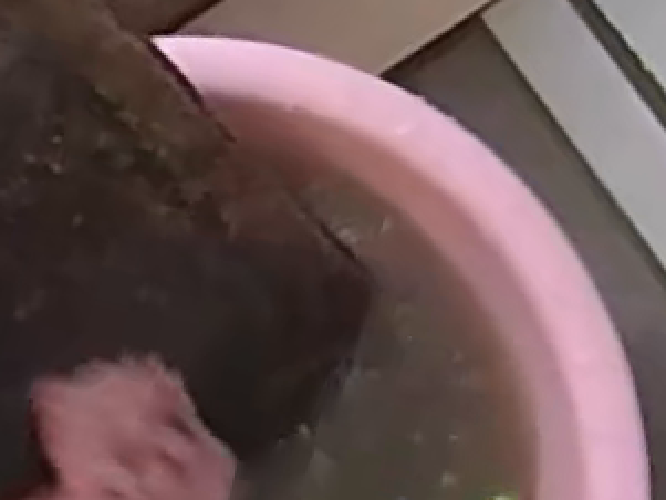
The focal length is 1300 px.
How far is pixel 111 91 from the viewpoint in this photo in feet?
1.464

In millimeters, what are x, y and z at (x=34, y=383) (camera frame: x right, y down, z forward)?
(-105, 47, 477)

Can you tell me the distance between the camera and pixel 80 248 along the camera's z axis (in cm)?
46.7

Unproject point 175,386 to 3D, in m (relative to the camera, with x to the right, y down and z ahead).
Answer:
(-0.059, 0.051, 0.509)

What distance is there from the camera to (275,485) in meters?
0.564

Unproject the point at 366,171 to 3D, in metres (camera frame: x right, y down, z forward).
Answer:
(0.014, -0.033, 0.537)

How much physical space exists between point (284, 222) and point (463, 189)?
0.072 meters

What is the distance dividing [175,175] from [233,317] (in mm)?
73

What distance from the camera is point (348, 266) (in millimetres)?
551

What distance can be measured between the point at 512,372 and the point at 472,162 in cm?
8.7

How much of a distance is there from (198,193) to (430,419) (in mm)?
147

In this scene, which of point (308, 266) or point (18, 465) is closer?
point (18, 465)

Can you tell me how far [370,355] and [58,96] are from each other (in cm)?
19.3

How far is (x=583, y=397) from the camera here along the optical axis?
50.5 centimetres

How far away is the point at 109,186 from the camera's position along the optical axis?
1.519ft

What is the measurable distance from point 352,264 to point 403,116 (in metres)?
0.070

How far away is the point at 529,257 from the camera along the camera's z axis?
50.9cm

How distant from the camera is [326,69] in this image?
52.8 cm

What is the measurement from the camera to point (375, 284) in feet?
1.841
